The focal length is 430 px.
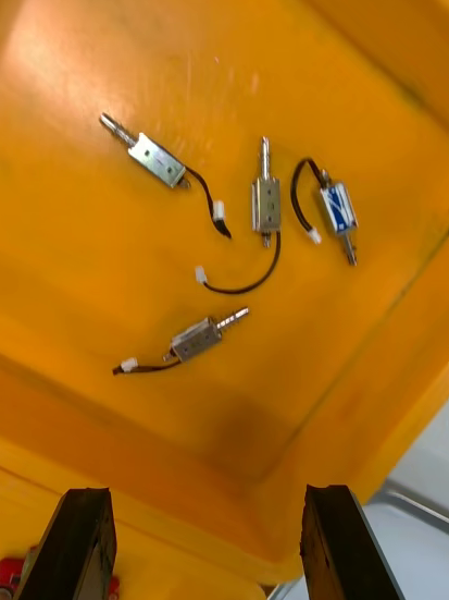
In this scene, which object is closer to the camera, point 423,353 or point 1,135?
point 1,135

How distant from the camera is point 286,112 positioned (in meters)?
0.250

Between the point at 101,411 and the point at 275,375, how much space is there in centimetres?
11.8

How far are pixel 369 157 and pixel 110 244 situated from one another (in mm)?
167

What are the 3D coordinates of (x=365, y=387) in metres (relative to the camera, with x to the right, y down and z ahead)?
(0.090, 0.056, 0.276)

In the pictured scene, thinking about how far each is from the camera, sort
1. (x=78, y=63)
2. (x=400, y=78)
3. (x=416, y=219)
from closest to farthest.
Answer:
1. (x=78, y=63)
2. (x=400, y=78)
3. (x=416, y=219)

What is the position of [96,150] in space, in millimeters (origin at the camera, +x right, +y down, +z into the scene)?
(-72, -84, 238)

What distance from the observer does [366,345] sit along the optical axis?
0.968 ft

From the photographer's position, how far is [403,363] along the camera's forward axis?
10.23 inches

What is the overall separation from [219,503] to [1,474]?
13.1 cm

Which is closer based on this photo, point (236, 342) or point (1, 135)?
point (1, 135)

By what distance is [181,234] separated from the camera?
258mm

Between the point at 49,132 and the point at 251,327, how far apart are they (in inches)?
6.54

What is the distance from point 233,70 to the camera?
0.239 meters

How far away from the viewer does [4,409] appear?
0.224 metres

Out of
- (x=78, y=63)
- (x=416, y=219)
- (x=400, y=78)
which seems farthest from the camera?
(x=416, y=219)

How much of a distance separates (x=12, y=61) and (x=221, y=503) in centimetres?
28.3

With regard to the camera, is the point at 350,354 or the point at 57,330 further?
the point at 350,354

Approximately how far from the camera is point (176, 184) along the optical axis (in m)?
0.250

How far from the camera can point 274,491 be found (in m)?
0.296

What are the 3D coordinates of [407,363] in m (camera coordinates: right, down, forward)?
(0.109, 0.038, 0.258)

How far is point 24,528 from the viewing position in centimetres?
29.1

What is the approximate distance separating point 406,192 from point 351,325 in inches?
3.63
